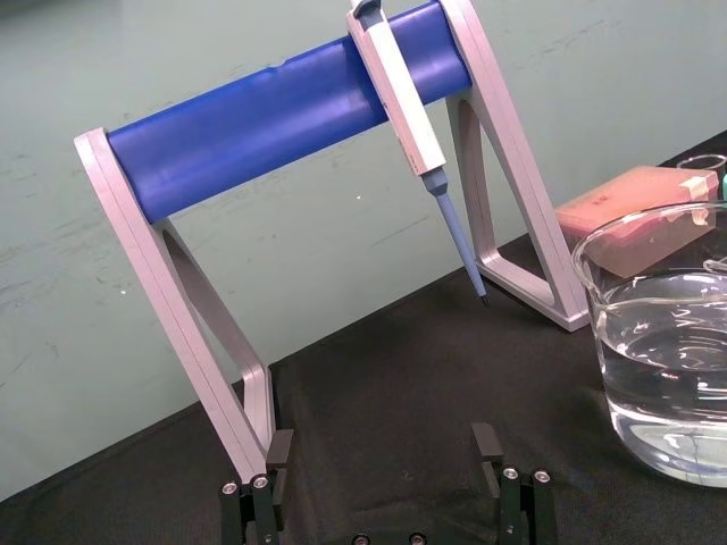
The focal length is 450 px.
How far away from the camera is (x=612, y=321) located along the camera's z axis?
9.31 inches

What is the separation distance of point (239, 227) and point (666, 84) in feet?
3.19

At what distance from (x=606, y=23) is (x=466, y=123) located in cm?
71.9

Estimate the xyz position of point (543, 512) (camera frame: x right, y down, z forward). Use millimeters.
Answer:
(60, 82, 153)

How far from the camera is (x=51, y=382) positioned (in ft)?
2.49

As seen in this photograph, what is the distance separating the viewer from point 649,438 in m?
0.24

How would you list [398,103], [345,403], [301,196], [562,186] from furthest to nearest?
[562,186] → [301,196] → [345,403] → [398,103]

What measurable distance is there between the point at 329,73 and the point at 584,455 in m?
0.32

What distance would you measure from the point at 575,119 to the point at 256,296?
746 millimetres

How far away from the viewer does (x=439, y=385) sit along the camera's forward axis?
0.38 meters

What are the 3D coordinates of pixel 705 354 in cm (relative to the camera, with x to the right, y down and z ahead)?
(15.7, 3.8, 20.7)

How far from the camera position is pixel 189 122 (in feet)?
1.07

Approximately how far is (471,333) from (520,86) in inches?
25.44

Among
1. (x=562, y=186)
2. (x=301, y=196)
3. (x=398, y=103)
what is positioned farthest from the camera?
(x=562, y=186)

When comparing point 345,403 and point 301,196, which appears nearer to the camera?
point 345,403

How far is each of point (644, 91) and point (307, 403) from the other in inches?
39.68

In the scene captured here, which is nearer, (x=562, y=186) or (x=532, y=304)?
(x=532, y=304)

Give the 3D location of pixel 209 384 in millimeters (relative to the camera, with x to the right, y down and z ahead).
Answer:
(-116, 82, 331)

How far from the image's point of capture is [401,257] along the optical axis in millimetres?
877

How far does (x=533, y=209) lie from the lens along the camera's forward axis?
362 millimetres

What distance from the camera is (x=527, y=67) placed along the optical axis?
2.840 ft

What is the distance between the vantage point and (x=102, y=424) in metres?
0.81

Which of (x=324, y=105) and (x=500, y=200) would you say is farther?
(x=500, y=200)
